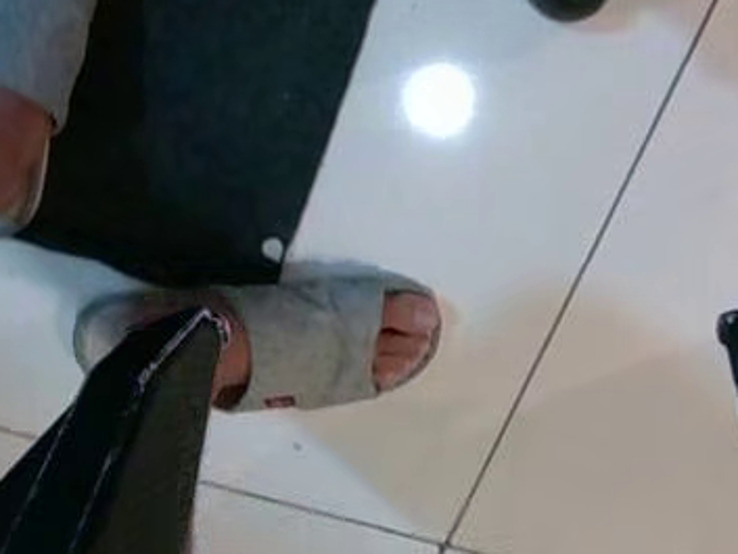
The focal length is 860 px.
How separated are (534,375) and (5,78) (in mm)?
455

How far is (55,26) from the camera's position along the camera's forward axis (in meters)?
0.521

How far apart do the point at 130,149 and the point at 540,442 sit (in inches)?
16.42

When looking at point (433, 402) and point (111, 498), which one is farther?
point (433, 402)

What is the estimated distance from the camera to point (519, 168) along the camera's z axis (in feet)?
2.079

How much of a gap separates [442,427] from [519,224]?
196mm

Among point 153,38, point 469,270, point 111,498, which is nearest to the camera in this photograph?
point 111,498

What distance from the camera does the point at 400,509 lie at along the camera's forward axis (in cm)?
77.8

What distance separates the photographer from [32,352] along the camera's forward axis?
0.692 meters

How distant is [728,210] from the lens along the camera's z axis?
64.8cm

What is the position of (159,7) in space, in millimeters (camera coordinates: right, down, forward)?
(-143, -185, 580)

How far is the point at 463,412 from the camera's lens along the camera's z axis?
732 mm

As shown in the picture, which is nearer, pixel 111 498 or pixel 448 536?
pixel 111 498

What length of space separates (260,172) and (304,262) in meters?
0.079

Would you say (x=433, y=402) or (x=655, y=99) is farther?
(x=433, y=402)

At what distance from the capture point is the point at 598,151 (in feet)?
2.056

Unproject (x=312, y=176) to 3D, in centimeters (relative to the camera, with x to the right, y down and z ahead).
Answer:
(-4.2, -7.6, 63.6)

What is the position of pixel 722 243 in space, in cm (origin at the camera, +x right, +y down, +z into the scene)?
(28.1, -2.7, 66.1)

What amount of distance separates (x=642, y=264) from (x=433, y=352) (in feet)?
0.593

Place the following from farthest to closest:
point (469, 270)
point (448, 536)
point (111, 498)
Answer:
point (448, 536), point (469, 270), point (111, 498)

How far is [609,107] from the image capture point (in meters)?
0.611

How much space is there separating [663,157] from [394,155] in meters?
0.204

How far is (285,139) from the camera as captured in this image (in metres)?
0.624
